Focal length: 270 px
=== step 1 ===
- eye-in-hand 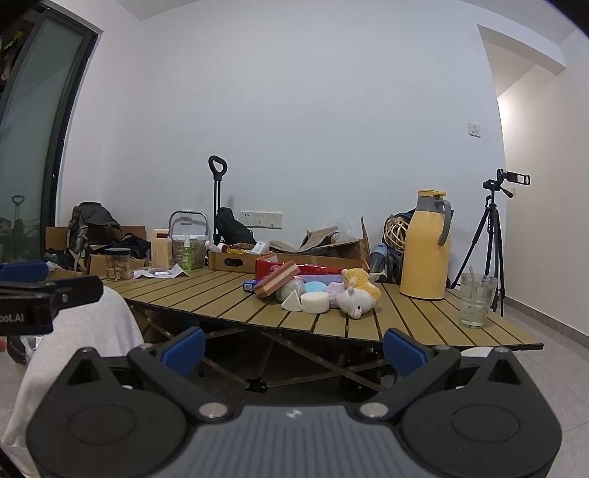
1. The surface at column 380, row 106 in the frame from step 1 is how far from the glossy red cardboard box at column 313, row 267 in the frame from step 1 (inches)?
About 47.5 inches apart.
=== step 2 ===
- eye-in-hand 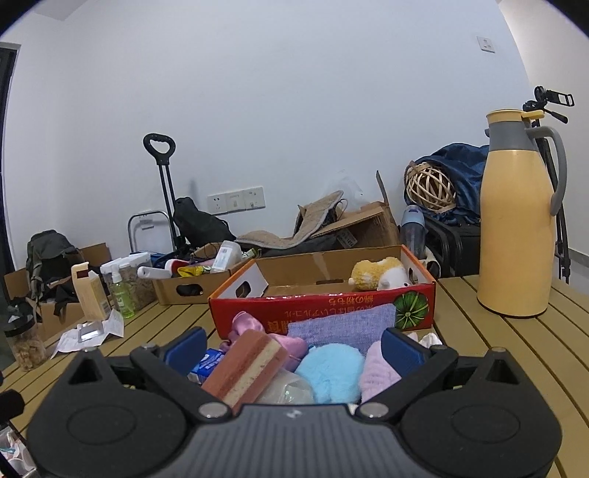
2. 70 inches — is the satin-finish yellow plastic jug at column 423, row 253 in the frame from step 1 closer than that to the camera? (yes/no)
yes
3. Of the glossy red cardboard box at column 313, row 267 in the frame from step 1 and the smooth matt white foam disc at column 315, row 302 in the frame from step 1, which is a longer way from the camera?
That would be the glossy red cardboard box.
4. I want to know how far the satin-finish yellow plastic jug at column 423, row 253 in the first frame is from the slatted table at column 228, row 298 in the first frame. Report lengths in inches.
I get 20.6 inches.
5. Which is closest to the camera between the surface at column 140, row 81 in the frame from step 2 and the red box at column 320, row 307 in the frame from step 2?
The red box at column 320, row 307 in the frame from step 2 is closest.
